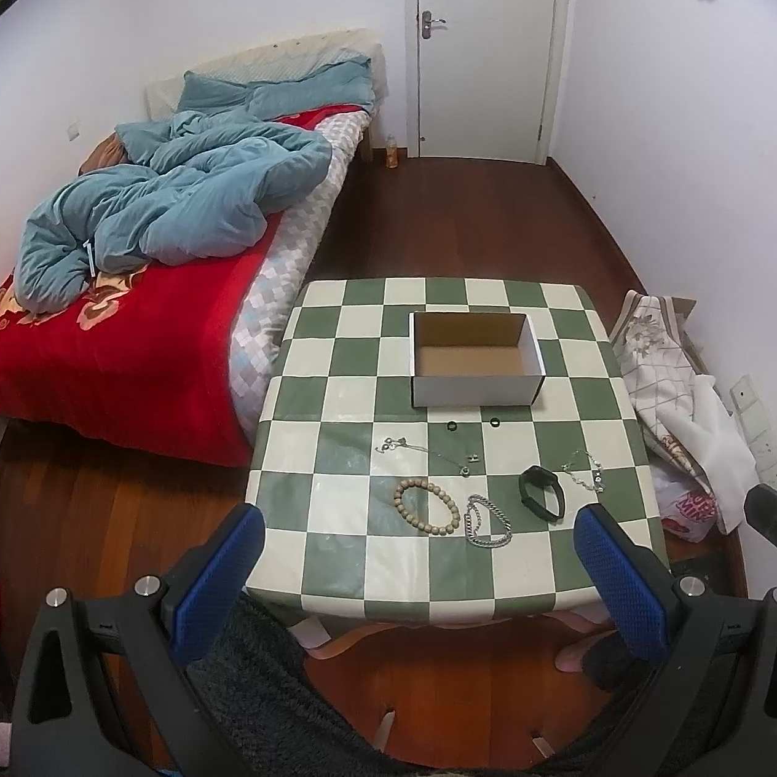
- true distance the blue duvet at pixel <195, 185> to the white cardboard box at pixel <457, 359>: 75.5 centimeters.
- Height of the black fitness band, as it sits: 3.2 centimeters.
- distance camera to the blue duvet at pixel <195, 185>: 69.0 centimeters.
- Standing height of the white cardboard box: 7.3 centimeters.
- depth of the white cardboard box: 59.8 centimeters.
